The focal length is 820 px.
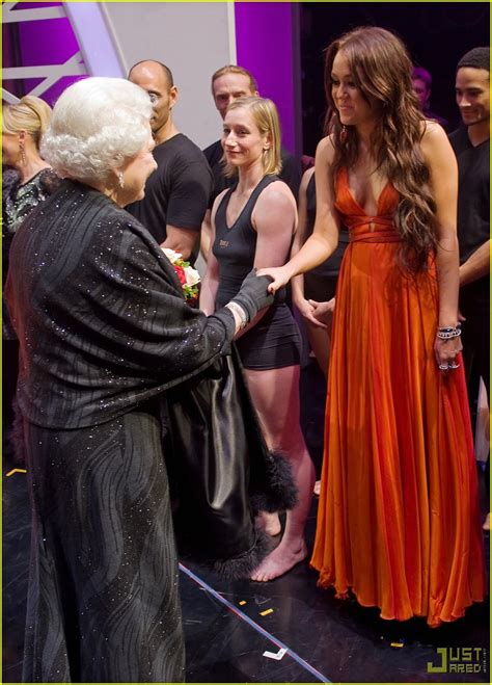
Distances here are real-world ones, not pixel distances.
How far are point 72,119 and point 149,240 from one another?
1.06 ft

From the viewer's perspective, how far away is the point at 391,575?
2840 mm

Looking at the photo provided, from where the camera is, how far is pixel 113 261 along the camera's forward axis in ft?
5.90

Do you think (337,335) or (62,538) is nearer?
(62,538)

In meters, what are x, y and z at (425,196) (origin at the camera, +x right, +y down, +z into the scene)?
(0.58, -0.47, 2.63)

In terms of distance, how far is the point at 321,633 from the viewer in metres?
2.90

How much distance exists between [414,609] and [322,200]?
58.5 inches

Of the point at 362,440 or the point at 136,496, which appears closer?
the point at 136,496

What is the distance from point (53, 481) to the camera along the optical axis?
1960 mm

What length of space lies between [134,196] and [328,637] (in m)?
1.75

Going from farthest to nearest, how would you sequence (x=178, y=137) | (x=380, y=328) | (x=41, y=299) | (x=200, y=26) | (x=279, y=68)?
1. (x=279, y=68)
2. (x=200, y=26)
3. (x=178, y=137)
4. (x=380, y=328)
5. (x=41, y=299)

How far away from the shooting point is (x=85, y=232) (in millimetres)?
1808

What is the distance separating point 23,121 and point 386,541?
2.82 metres

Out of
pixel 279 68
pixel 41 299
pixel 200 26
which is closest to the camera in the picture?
pixel 41 299

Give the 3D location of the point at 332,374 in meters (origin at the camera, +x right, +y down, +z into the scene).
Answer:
(0.31, 0.12, 2.93)

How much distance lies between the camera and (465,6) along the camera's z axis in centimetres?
528

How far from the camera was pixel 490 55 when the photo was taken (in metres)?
3.17

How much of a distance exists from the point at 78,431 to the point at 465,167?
2.13 meters

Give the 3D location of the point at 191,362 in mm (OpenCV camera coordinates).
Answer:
(-128, 46, 1923)

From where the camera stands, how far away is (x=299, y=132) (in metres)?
6.00

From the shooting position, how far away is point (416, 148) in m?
2.61

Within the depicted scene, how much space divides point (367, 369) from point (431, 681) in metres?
1.03

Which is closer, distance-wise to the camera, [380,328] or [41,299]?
[41,299]
